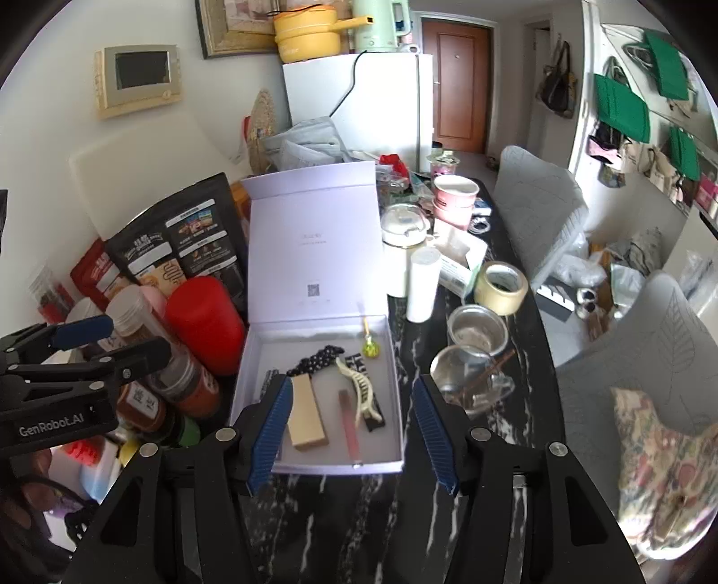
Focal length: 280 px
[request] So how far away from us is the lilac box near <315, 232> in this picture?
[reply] 43.7 cm.
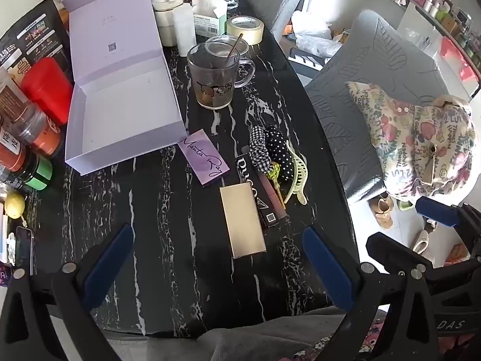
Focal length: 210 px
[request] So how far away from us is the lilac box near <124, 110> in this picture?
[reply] 39.3 cm.
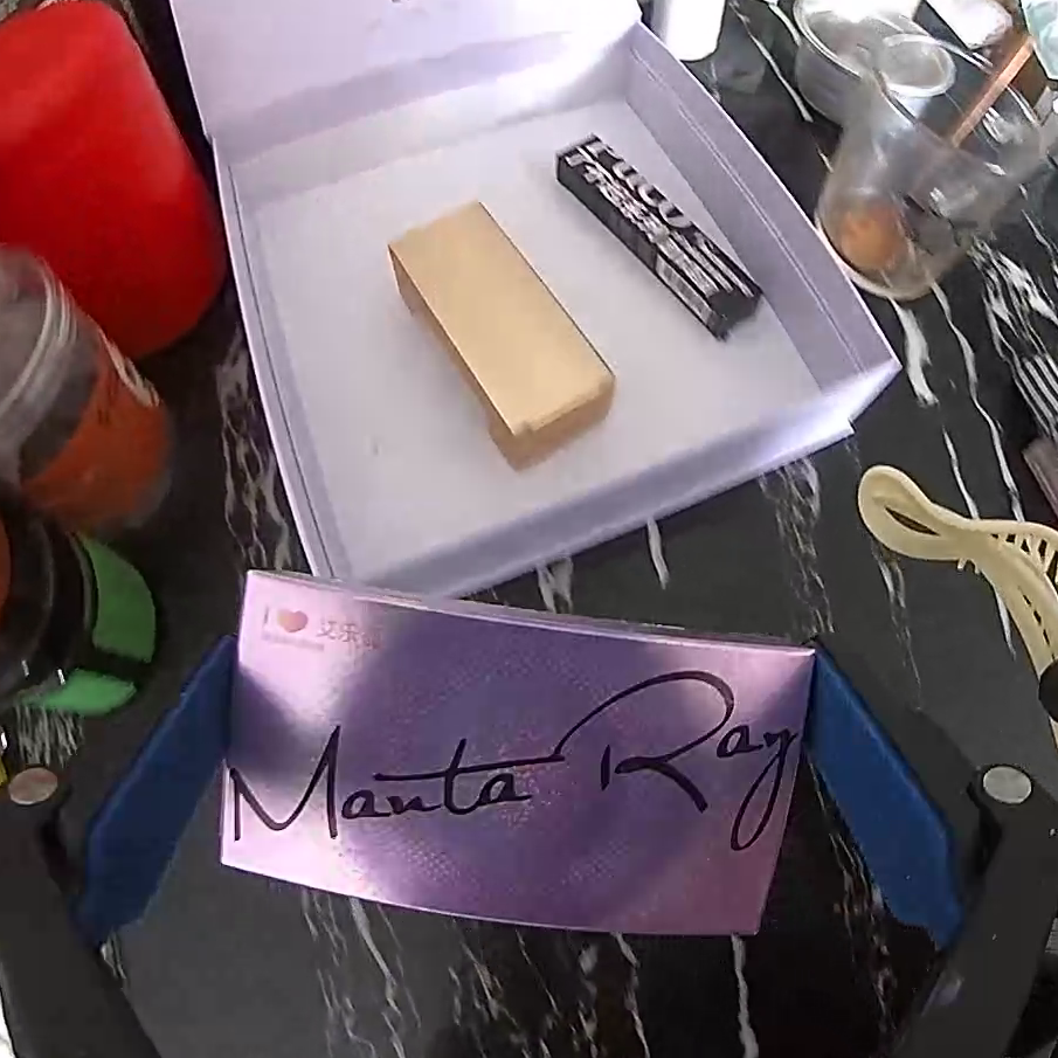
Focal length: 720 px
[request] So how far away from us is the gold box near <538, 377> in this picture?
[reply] 25.9 cm.
